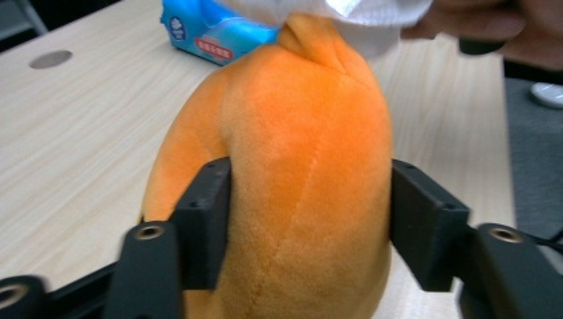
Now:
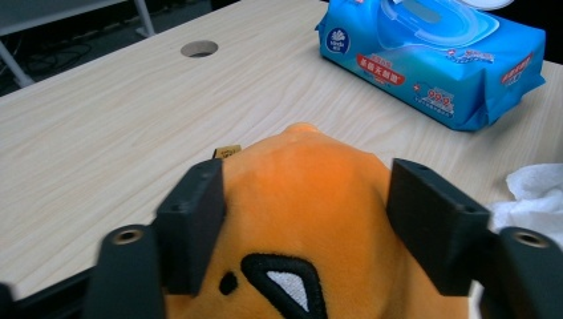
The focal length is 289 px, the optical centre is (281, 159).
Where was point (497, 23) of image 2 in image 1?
out of view
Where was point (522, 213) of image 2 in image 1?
hidden
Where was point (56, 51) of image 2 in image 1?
out of view
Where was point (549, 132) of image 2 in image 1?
hidden
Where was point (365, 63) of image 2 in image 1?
[202, 45]
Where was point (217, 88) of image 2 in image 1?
[62, 93]
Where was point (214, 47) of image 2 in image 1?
[67, 56]
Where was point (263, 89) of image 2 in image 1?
[110, 87]
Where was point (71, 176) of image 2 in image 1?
out of view
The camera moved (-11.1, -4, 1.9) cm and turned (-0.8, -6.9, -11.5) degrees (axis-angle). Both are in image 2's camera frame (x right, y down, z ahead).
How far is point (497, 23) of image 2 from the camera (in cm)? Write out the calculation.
Match in image 1: out of view, so can't triangulate
Depth ≈ 28.2 cm
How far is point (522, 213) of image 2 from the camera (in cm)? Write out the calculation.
Match in image 1: hidden, so can't triangulate
Depth ≈ 18.9 cm
